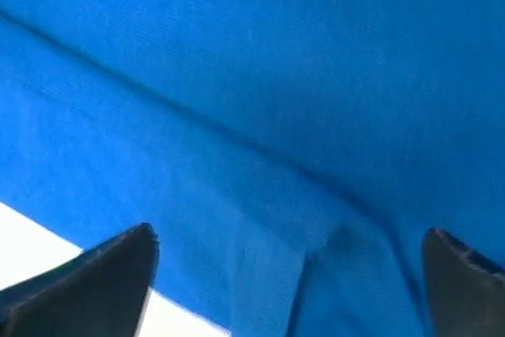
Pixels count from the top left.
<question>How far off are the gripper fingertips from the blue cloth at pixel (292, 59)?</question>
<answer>71 mm</answer>
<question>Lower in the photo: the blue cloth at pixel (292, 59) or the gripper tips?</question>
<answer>the gripper tips</answer>
